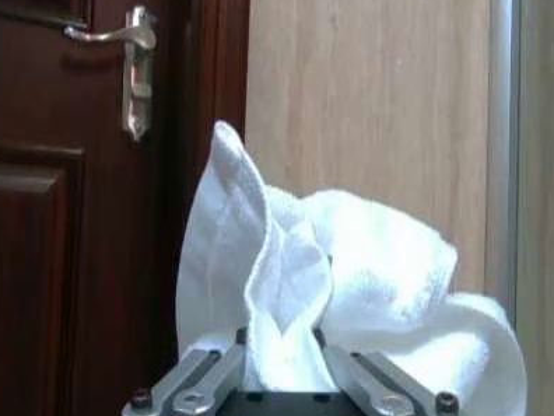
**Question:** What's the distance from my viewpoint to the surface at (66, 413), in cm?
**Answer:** 60.4

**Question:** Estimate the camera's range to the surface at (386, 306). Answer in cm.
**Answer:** 21.6

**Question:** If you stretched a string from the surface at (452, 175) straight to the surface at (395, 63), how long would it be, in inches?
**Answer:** 7.3

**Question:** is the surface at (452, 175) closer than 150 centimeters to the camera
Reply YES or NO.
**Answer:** YES.

